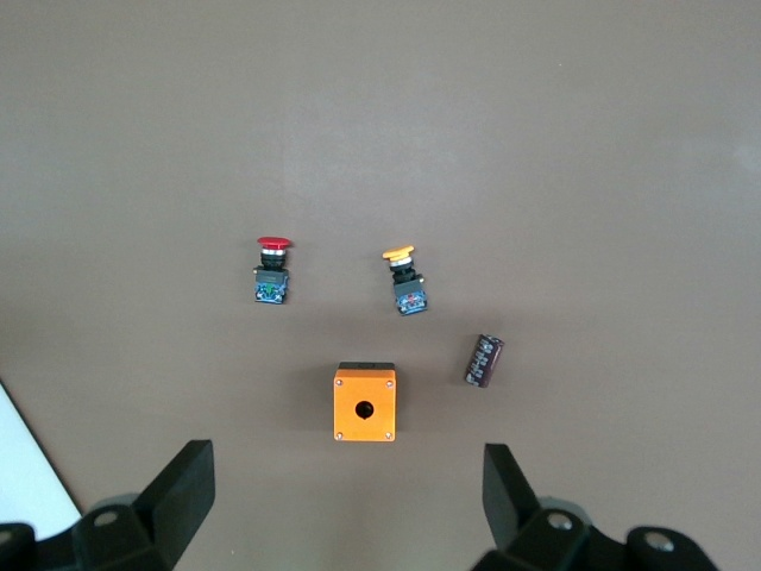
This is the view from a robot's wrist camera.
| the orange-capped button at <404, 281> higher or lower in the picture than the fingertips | Higher. |
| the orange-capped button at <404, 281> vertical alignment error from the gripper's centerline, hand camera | 0.02 m up. |
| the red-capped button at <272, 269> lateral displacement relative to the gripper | 0.12 m to the left. |
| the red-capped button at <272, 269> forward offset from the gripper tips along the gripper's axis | 0.40 m. |
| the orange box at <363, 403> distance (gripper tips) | 0.40 m. |
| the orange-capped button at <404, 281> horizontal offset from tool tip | 0.04 m to the right. |
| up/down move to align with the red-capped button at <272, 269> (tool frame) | 0.04 m up. |
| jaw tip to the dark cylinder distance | 0.42 m. |
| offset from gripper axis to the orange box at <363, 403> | 0.01 m to the left; 0.13 m down. |
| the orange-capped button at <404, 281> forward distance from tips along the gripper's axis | 0.40 m. |
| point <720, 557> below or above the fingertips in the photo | Below. |
